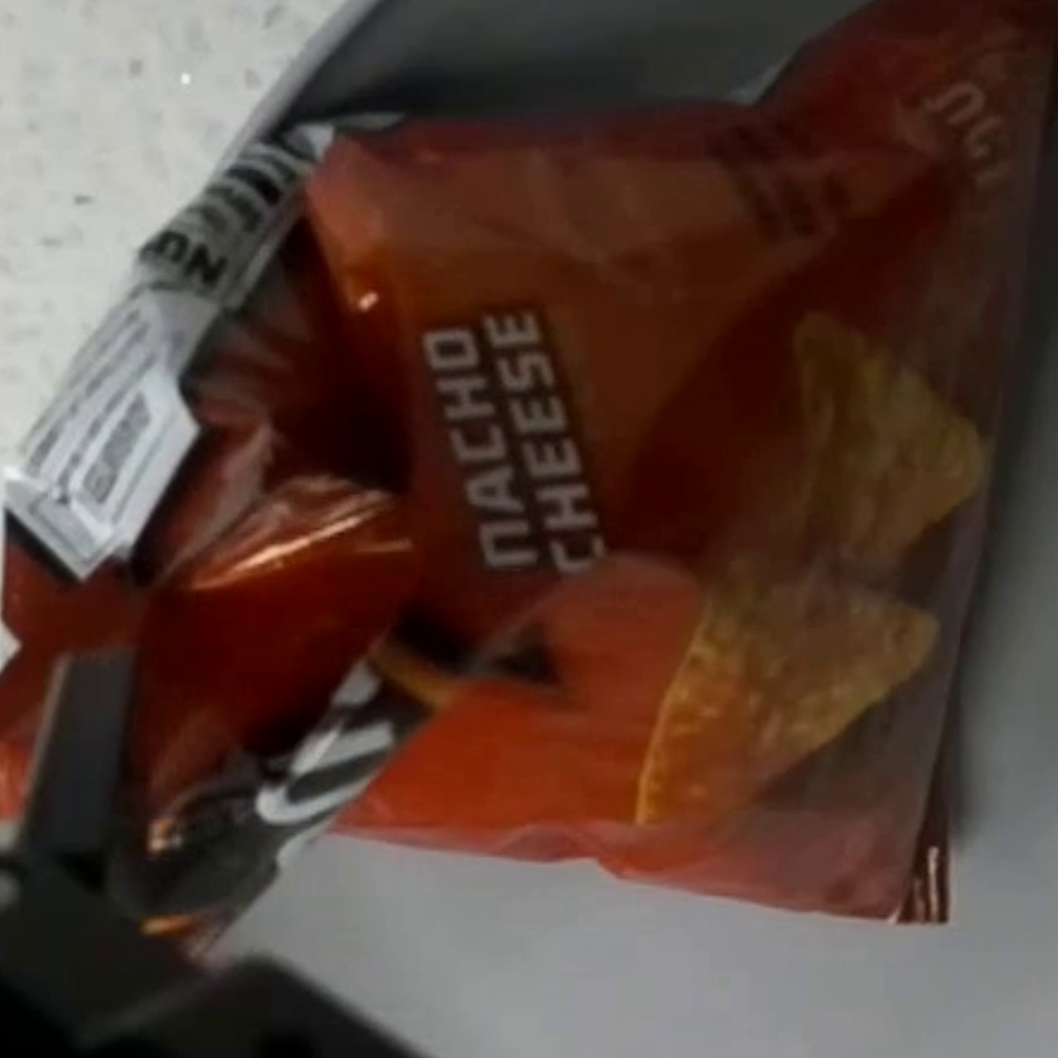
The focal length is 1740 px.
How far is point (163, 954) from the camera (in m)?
0.104
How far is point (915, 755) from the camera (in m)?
0.213
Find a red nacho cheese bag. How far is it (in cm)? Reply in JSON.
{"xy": [500, 476], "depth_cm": 15.8}
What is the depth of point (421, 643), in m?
0.159
